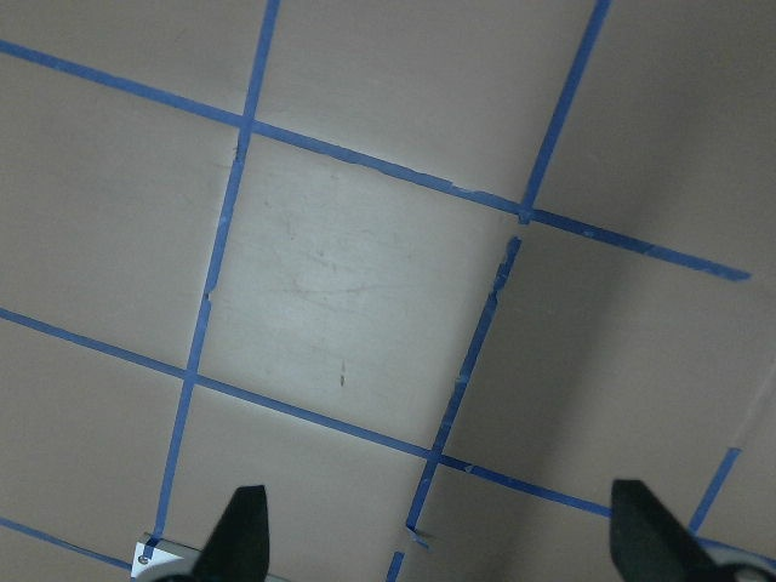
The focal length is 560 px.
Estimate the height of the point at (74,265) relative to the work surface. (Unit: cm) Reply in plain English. Relative to the work surface, the height of the point at (74,265) is 0.0 centimeters.
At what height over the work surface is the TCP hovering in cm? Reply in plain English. The fingertips are 32.5 centimeters off the work surface.
